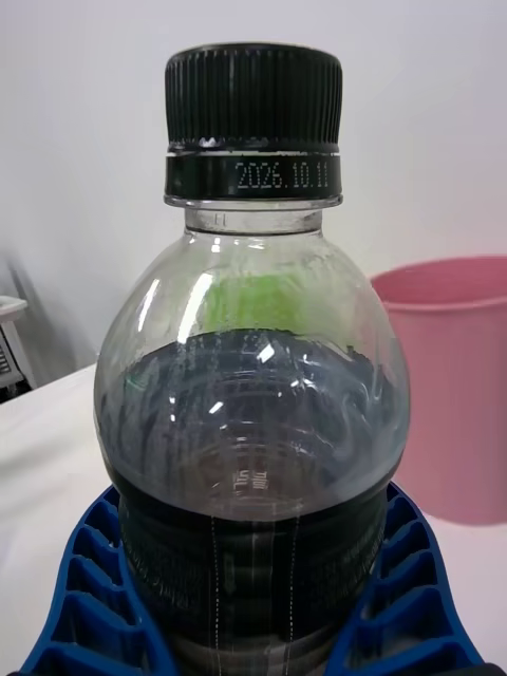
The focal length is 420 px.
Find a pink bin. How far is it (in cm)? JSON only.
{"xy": [453, 332], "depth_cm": 32.1}
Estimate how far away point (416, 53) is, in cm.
41.2
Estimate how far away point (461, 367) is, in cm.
33.2
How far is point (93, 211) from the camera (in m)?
1.052
